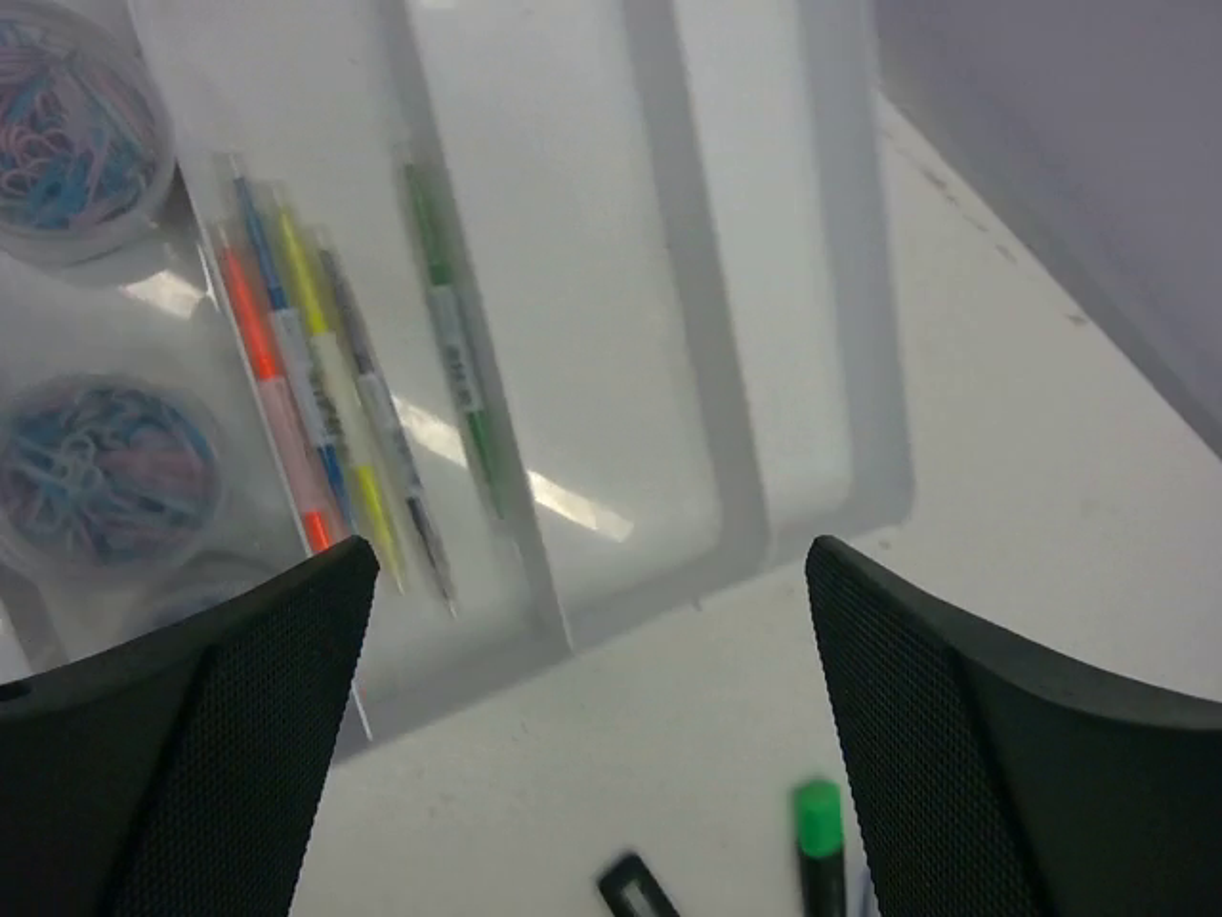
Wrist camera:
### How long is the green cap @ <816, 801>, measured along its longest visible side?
The overall length of the green cap @ <816, 801> works out to 3.8 centimetres.

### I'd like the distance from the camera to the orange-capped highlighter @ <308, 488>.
From where the picture was taken, the orange-capped highlighter @ <308, 488> is about 26.5 centimetres away.

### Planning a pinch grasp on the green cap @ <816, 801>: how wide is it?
The real-world width of the green cap @ <816, 801> is close to 2.5 centimetres.

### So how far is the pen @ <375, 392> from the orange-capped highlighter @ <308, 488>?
The 3D distance between the pen @ <375, 392> and the orange-capped highlighter @ <308, 488> comes to 4.2 centimetres.

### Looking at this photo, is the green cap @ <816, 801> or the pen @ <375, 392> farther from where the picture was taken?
Depth comparison of the green cap @ <816, 801> and the pen @ <375, 392>: the farther is the green cap.

